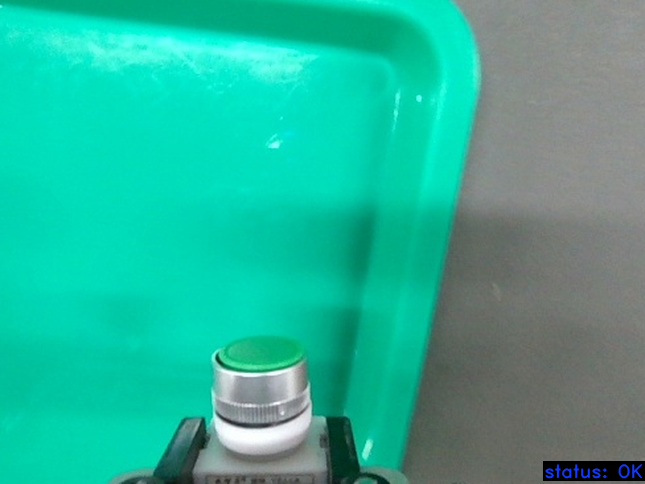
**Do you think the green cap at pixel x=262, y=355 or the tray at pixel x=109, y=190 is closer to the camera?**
The green cap.

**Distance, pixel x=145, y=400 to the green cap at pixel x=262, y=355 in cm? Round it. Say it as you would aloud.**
Thirteen centimetres.

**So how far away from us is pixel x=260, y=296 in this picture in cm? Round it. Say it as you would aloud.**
Twenty-four centimetres.

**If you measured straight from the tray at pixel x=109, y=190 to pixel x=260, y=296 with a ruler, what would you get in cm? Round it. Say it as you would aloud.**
Eight centimetres.

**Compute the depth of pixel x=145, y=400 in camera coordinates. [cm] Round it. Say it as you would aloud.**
Twenty-five centimetres.

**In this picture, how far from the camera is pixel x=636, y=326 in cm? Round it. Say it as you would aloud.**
Twenty-five centimetres.

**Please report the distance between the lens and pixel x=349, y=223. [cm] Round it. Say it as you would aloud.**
Twenty-three centimetres.

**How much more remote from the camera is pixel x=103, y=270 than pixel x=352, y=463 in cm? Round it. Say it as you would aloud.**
Ten centimetres.

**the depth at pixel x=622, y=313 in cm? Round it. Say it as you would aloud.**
Twenty-five centimetres.

